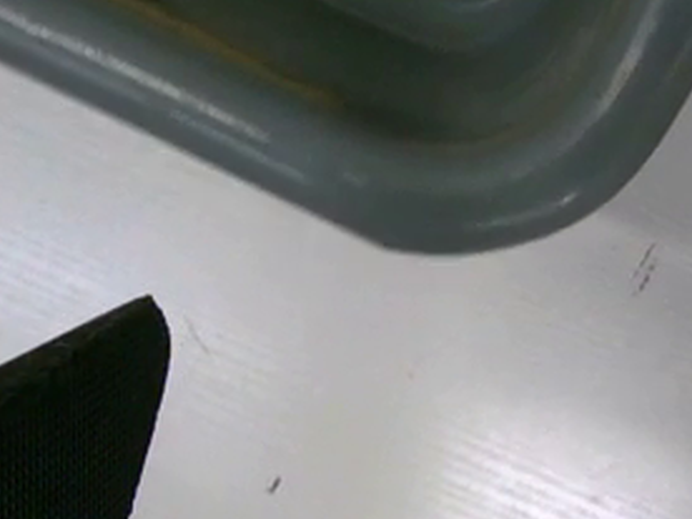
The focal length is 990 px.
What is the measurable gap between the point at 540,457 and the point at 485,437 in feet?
0.069

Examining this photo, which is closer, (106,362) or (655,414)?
(106,362)

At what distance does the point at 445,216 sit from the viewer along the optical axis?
190 millimetres

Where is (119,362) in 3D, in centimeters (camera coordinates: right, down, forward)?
(-3.0, 1.3, 13.8)

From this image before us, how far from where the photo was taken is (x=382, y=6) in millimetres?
317

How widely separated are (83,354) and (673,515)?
0.913ft

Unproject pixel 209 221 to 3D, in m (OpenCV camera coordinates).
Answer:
(-0.047, -0.014, 0.355)

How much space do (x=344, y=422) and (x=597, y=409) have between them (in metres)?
0.091

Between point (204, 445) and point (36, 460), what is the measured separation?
266 mm

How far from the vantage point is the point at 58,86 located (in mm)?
203

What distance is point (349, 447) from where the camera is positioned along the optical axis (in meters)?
0.365

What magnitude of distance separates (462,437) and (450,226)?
181 mm

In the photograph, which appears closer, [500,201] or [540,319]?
[500,201]

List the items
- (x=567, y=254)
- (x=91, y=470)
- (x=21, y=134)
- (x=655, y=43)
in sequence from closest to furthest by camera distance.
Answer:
(x=91, y=470)
(x=655, y=43)
(x=567, y=254)
(x=21, y=134)

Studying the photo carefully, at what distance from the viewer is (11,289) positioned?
376 mm

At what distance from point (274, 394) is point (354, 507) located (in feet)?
0.169

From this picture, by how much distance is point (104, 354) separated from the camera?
0.435ft

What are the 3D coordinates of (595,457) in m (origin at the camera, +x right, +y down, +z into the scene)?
(0.089, 0.071, 0.348)

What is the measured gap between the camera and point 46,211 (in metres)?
0.366

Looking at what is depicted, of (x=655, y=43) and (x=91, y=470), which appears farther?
(x=655, y=43)

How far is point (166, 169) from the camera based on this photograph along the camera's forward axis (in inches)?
13.89

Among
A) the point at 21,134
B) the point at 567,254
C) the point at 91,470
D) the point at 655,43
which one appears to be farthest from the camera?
the point at 21,134

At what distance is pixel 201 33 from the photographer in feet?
0.674
